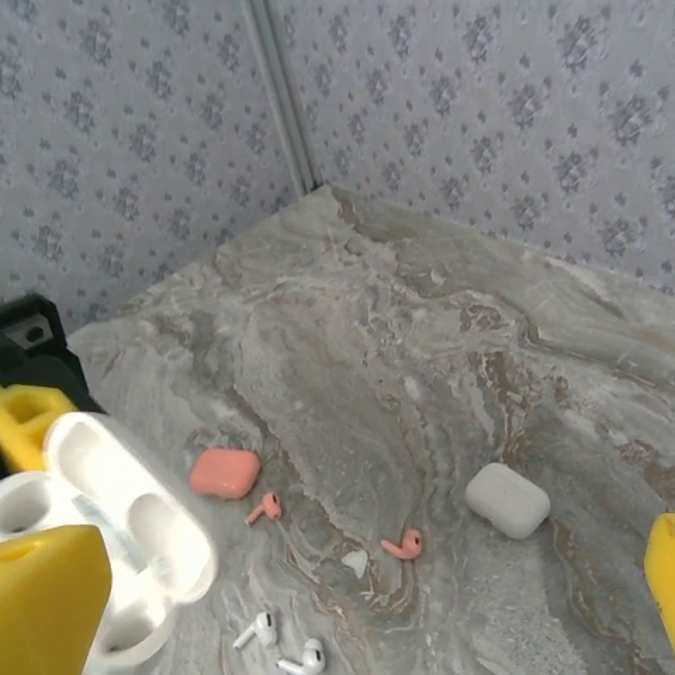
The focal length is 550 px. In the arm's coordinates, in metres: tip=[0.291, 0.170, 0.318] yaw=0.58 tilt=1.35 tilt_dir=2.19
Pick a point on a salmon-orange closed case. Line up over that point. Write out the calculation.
Salmon-orange closed case: at (225, 474)
Spot straight below the gripper: below the picture
Offset right in the picture ≈ -0.176 m
Offset up in the picture ≈ 0.244 m
Picture right, in the arm's axes = (cos(yaw), sin(yaw)) = (cos(0.58), sin(0.58)) = (0.836, 0.548)
Picture up, in the arm's axes = (-sin(yaw), cos(yaw)) = (-0.548, 0.836)
Move = offset right × picture right + offset up × picture up = -0.176 × (0.836, 0.548) + 0.244 × (-0.548, 0.836) = (-0.281, 0.108) m
New position = tip + move = (0.291, 0.170) + (-0.281, 0.108) = (0.010, 0.278) m
Distance to move = √((-0.281)² + 0.108²) = 0.301 m
Already lined up (within 0.02 m)? 0.301 ≥ 0.02, so no
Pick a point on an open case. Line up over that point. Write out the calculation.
Open case: at (118, 535)
Spot straight below the gripper: below the picture
Offset right in the picture ≈ -0.069 m
Offset up in the picture ≈ 0.024 m
Picture right, in the arm's axes = (cos(yaw), sin(yaw)) = (cos(0.58), sin(0.58)) = (0.836, 0.548)
Picture up, in the arm's axes = (-sin(yaw), cos(yaw)) = (-0.548, 0.836)
Move = offset right × picture right + offset up × picture up = -0.069 × (0.836, 0.548) + 0.024 × (-0.548, 0.836) = (-0.071, -0.018) m
New position = tip + move = (0.291, 0.170) + (-0.071, -0.018) = (0.220, 0.152) m
Distance to move = √((-0.071)² + (-0.018)²) = 0.073 m
Already lined up (within 0.02 m)? 0.073 ≥ 0.02, so no
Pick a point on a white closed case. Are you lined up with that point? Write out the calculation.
White closed case: at (506, 498)
Spot straight below the gripper: below the picture
Offset right in the picture ≈ 0.055 m
Offset up in the picture ≈ 0.191 m
Picture right, in the arm's axes = (cos(yaw), sin(yaw)) = (cos(0.58), sin(0.58)) = (0.836, 0.548)
Picture up, in the arm's axes = (-sin(yaw), cos(yaw)) = (-0.548, 0.836)
Move = offset right × picture right + offset up × picture up = 0.055 × (0.836, 0.548) + 0.191 × (-0.548, 0.836) = (-0.059, 0.190) m
New position = tip + move = (0.291, 0.170) + (-0.059, 0.190) = (0.232, 0.360) m
Distance to move = √((-0.059)² + 0.190²) = 0.199 m
Lined up (within 0.02 m)? 0.199 ≥ 0.02, so no
